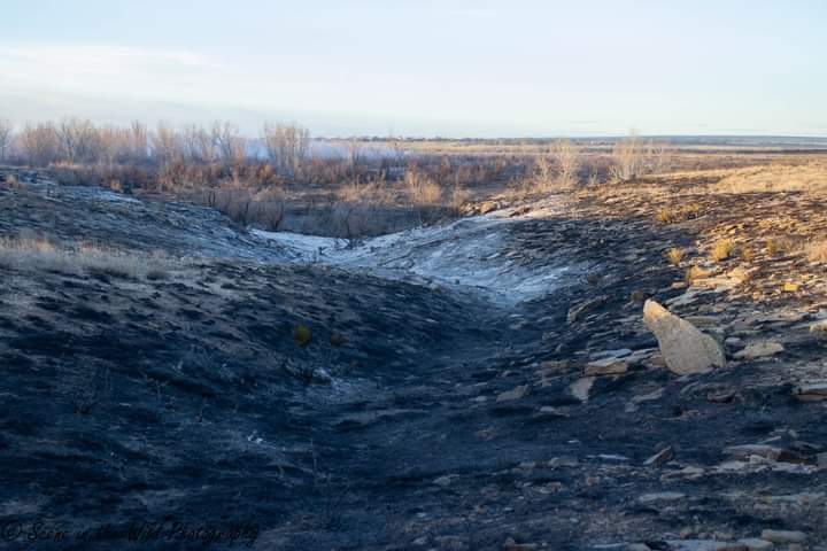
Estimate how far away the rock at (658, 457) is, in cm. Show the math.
Edges: (644, 465), (673, 447)
True size ≈ 22.0 cm
Size in the image = √((673 - 644)² + (465 - 447)²) = 34 px
Focal length ≈ 840 px
Distance from the camera = focal length · true size / size in the image = 840 · 22.0 / 34 = 543.5 cm
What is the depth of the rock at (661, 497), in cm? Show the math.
Edges: (637, 498), (685, 494)
True size ≈ 25.9 cm
Size in the image = √((685 - 637)² + (498 - 494)²) = 48 px
Distance from the camera = focal length · true size / size in the image = 840 · 25.9 / 48 = 453.2 cm
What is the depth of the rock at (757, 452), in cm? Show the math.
Edges: (723, 450), (781, 453)
True size ≈ 35.5 cm
Size in the image = √((781 - 723)² + (453 - 450)²) = 58 px
Distance from the camera = focal length · true size / size in the image = 840 · 35.5 / 58 = 514.1 cm
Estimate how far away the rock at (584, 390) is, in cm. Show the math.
Edges: (569, 388), (592, 388)
True size ≈ 21.2 cm
Size in the image = 592 - 569 = 23 px
Distance from the camera = focal length · true size / size in the image = 840 · 21.2 / 23 = 774.3 cm
